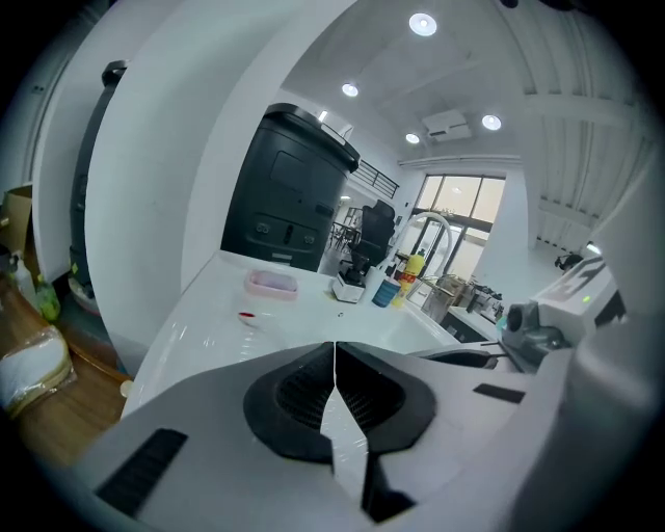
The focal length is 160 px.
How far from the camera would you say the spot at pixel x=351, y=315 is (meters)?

The depth is 0.433 m.

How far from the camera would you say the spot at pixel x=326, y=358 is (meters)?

The depth is 0.092 m.

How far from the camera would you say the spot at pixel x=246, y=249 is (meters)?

The depth is 0.591 m.

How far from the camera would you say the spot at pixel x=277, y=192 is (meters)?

The depth is 0.568 m.

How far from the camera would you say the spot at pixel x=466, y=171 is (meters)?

The depth is 4.079 m.

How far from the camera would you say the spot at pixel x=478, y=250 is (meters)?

The depth is 3.694 m.

